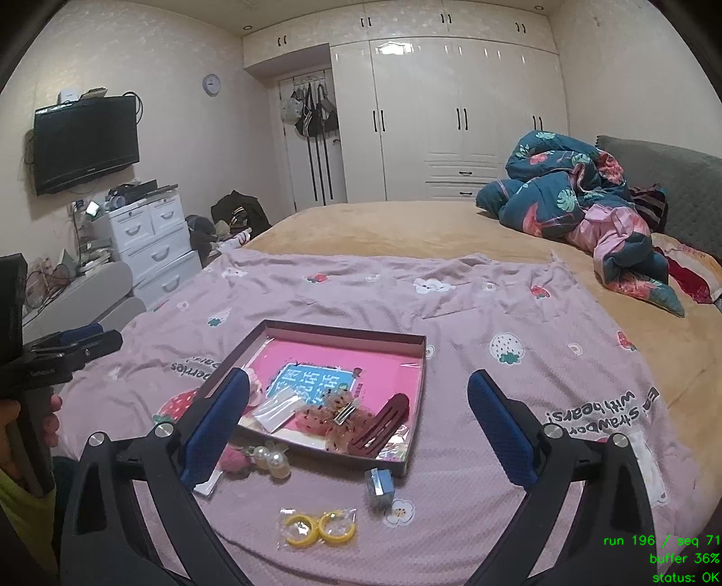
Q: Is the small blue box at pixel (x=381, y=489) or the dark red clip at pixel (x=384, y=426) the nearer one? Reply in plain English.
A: When the small blue box at pixel (x=381, y=489) and the dark red clip at pixel (x=384, y=426) are compared by distance to the camera, the closer is the small blue box.
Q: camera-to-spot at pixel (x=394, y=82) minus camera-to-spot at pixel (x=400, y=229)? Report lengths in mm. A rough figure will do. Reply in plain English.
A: Along the depth axis, the spot at pixel (x=394, y=82) lies beyond the spot at pixel (x=400, y=229) by 900 millimeters.
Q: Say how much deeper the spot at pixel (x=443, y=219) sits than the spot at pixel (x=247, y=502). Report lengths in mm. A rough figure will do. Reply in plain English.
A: How much farther the spot at pixel (x=443, y=219) is than the spot at pixel (x=247, y=502) from the camera: 1003 millimeters.
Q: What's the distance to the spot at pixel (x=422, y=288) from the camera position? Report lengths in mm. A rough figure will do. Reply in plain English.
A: The camera's distance to the spot at pixel (x=422, y=288) comes out to 616 millimeters.
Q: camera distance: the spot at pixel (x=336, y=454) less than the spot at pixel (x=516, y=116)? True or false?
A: True.
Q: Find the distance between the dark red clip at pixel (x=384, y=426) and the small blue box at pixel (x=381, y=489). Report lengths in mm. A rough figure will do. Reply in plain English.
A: Measured point to point, the dark red clip at pixel (x=384, y=426) and the small blue box at pixel (x=381, y=489) are 105 millimeters apart.
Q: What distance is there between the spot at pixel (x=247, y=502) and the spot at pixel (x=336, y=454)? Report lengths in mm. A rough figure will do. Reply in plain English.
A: The actual distance between the spot at pixel (x=247, y=502) and the spot at pixel (x=336, y=454) is close to 124 millimeters.
